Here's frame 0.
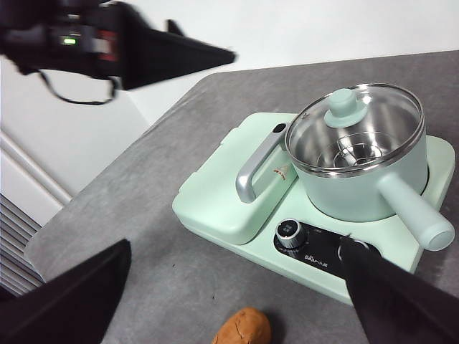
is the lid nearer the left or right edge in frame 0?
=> Right.
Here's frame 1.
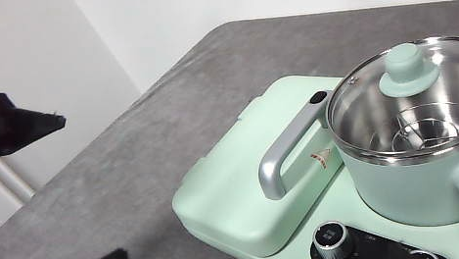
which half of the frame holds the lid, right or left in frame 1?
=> Right.
